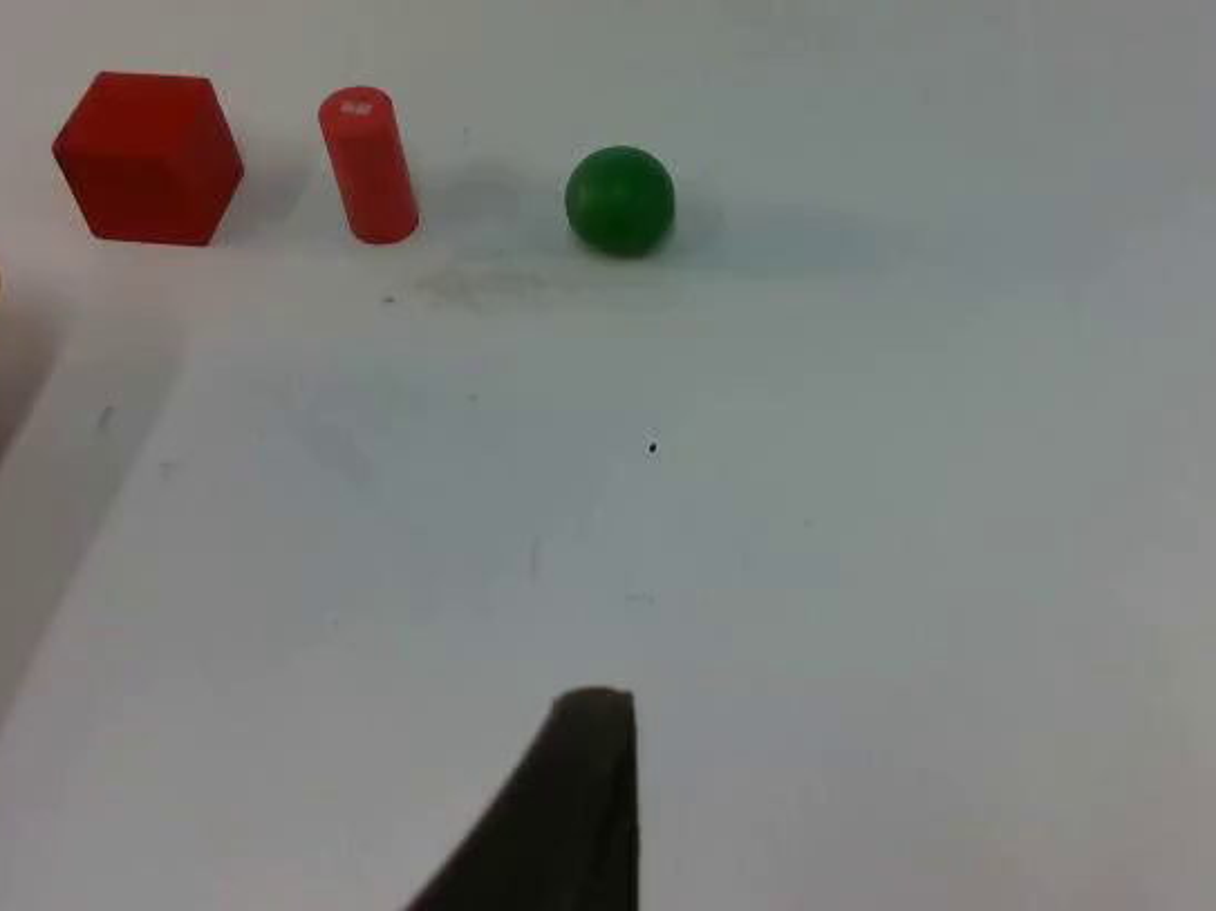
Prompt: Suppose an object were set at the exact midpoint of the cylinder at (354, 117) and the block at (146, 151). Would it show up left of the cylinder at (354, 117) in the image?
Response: yes

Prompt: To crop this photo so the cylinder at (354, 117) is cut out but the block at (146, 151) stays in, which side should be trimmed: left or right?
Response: right

